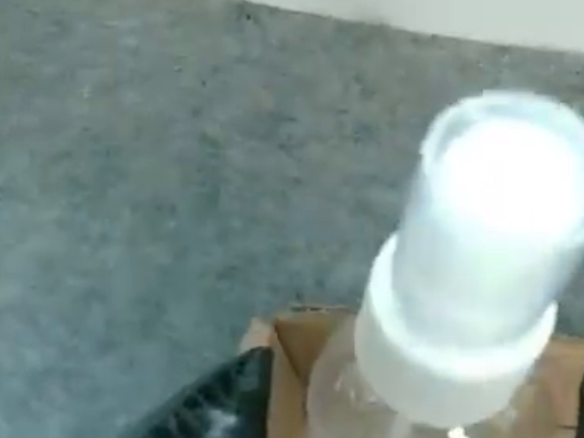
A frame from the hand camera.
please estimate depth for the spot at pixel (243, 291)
I'd estimate 24cm.
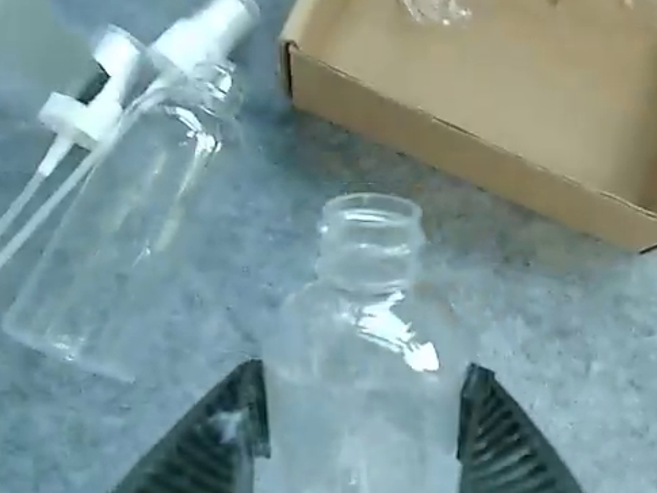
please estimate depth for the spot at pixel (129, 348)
I'd estimate 22cm.
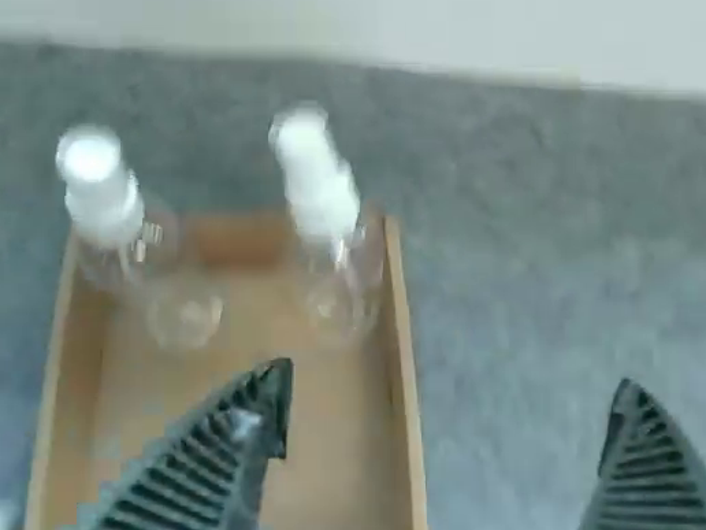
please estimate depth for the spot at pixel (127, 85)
I'd estimate 39cm.
